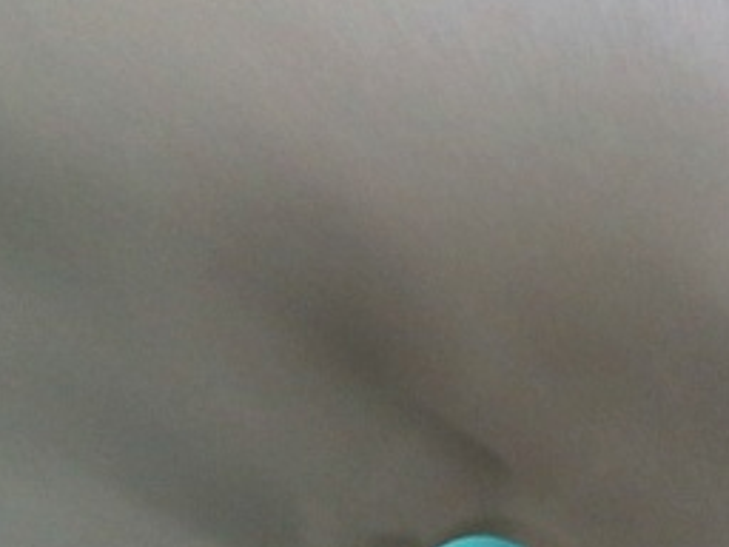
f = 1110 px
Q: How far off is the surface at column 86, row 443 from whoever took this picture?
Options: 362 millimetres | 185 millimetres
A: 185 millimetres
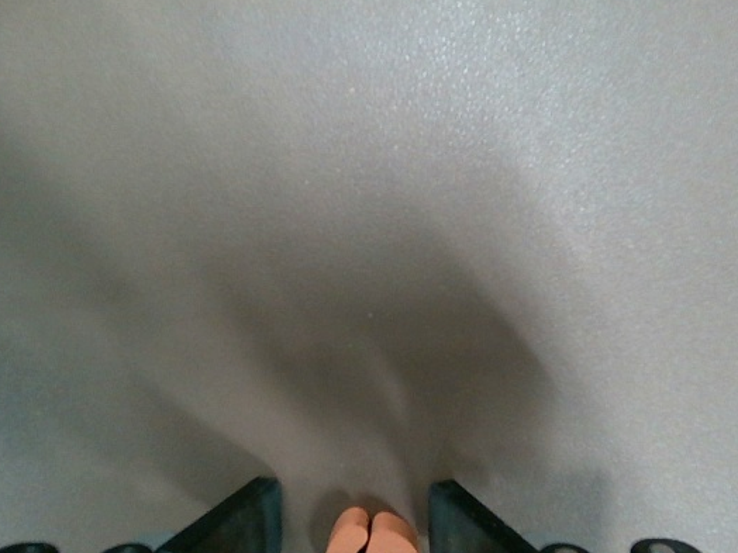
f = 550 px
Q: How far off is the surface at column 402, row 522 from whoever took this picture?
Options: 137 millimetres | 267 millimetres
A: 137 millimetres
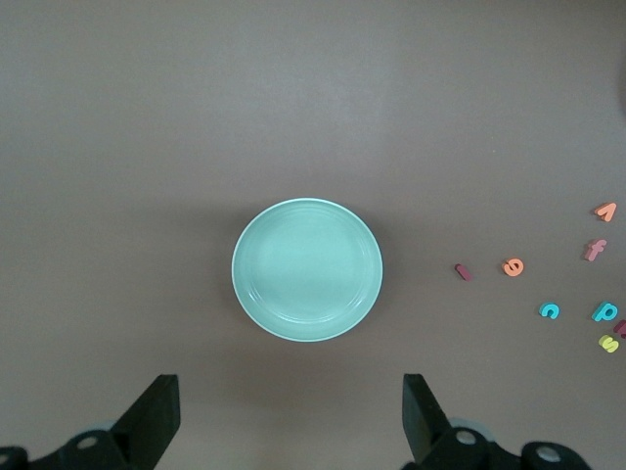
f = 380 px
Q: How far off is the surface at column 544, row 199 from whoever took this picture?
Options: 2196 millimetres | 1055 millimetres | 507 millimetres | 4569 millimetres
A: 507 millimetres
